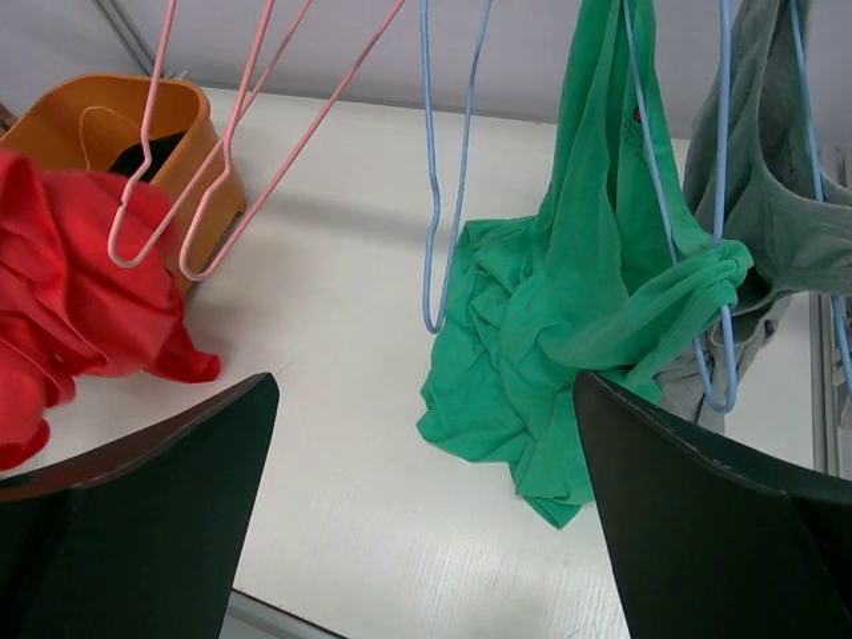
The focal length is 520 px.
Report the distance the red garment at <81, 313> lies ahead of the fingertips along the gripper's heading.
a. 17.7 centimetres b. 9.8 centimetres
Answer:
a.
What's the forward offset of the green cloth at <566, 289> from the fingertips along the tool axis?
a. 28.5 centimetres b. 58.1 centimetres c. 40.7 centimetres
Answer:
a.
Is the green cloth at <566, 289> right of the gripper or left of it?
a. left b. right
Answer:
b.
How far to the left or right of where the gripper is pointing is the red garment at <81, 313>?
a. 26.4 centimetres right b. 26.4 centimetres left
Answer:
b.
